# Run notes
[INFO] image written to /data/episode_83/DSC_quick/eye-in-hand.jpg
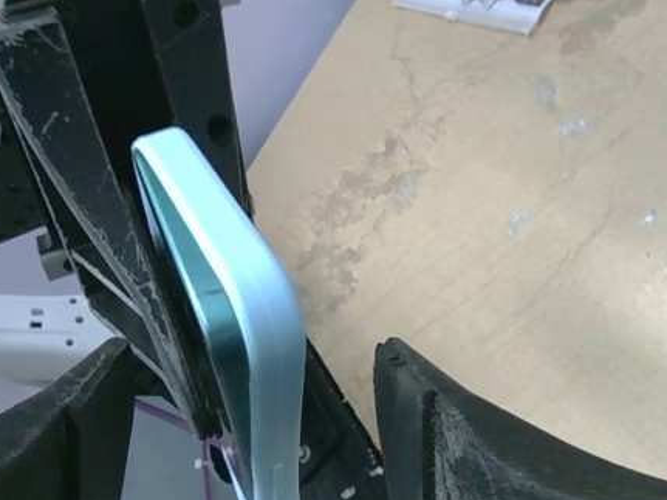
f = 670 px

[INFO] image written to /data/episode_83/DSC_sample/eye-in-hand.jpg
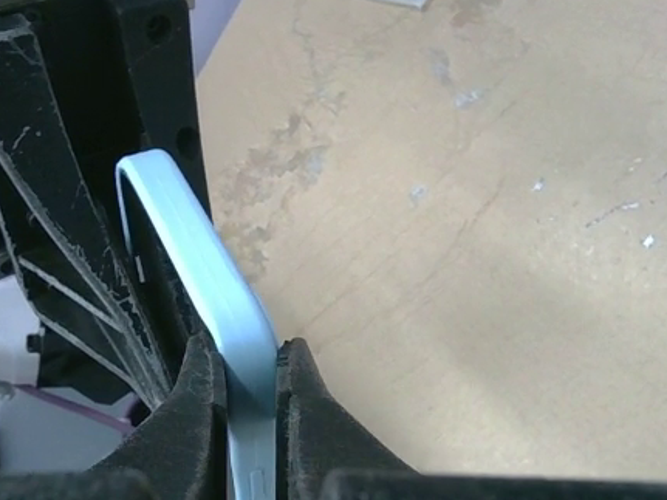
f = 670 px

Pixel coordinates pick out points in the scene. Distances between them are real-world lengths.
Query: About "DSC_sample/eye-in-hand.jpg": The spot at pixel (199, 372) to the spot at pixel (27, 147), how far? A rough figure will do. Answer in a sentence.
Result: That's roughly 91 mm.
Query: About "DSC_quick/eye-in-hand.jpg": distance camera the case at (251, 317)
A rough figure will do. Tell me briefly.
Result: About 121 mm.
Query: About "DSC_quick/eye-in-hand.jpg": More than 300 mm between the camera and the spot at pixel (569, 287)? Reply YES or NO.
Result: YES
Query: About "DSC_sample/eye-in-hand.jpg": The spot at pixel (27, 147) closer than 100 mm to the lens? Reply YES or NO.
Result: NO
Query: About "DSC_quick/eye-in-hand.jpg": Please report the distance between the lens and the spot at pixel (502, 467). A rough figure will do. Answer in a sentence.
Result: It's about 79 mm away.
